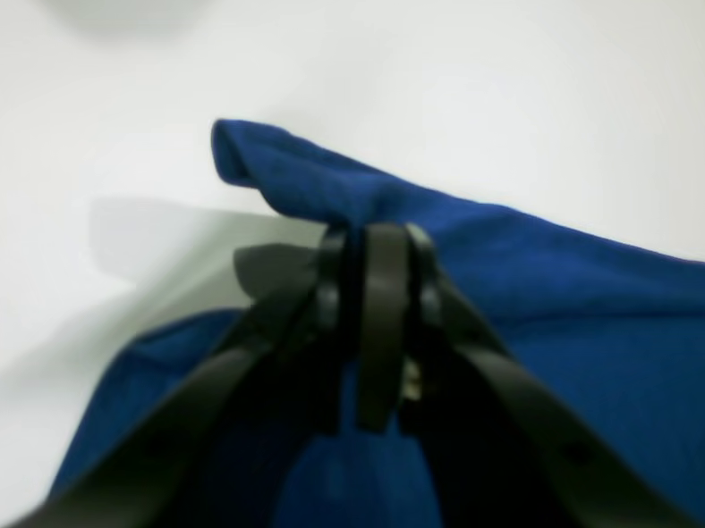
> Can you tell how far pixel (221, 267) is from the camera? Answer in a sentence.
The range from the camera to pixel (221, 267) is 0.196 m.
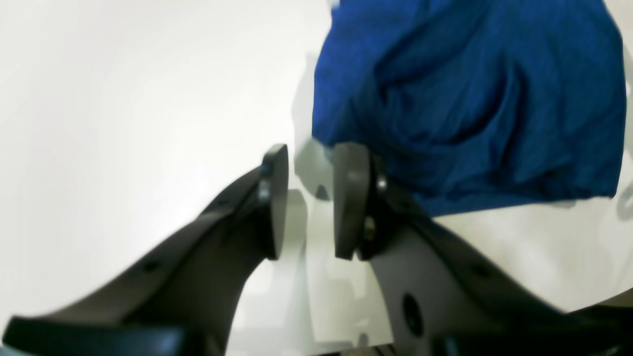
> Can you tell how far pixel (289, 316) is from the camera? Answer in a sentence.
The range from the camera to pixel (289, 316) is 0.155 m.
